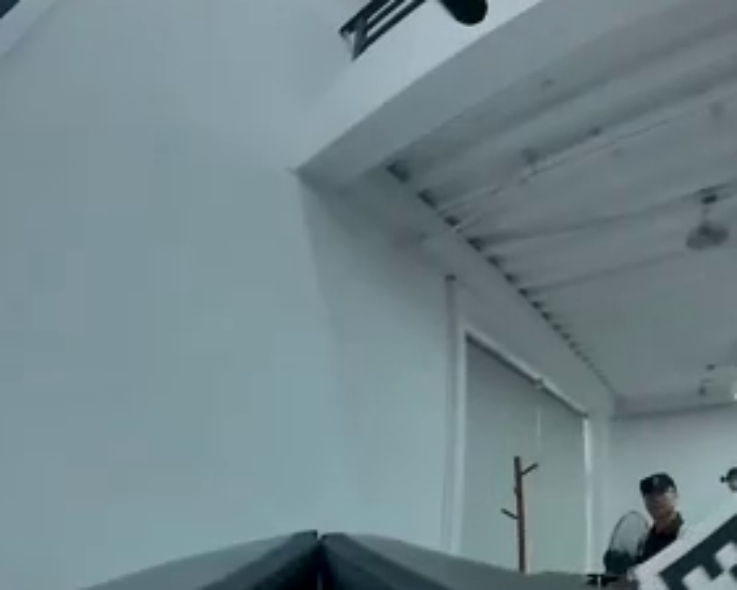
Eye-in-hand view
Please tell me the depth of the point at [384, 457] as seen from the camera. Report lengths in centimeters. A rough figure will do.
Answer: 185 cm from the camera.
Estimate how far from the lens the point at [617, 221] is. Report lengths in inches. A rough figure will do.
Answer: 103 in, roughly.
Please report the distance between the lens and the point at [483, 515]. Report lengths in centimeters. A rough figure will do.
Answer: It's roughly 255 cm from the lens.
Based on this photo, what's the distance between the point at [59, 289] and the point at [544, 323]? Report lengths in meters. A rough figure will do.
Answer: Approximately 3.76 m.
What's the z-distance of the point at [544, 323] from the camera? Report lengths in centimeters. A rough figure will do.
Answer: I'd estimate 368 cm.
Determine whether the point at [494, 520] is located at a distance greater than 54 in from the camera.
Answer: yes
